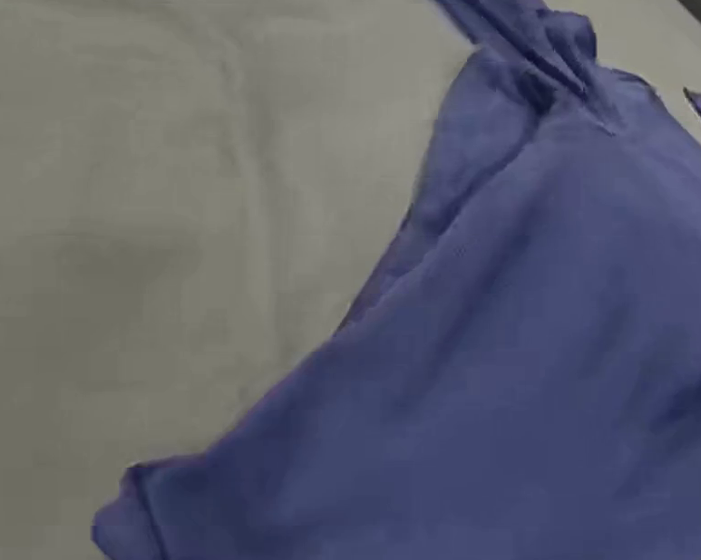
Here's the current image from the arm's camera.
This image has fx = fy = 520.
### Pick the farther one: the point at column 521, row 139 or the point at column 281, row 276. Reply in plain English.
I'd go with the point at column 521, row 139.

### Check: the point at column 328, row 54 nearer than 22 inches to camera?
Yes.

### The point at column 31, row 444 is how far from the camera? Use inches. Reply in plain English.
About 4.7 inches from the camera.

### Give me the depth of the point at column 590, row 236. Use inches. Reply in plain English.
Its depth is about 7.0 inches.

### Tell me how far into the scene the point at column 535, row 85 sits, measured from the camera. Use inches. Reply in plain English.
The point at column 535, row 85 sits about 12.6 inches away.

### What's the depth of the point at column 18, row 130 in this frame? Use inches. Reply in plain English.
The point at column 18, row 130 sits about 7.0 inches away.

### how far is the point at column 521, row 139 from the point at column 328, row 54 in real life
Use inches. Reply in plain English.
Approximately 4.5 inches.

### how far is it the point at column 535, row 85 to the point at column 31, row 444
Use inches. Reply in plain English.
approx 13.3 inches

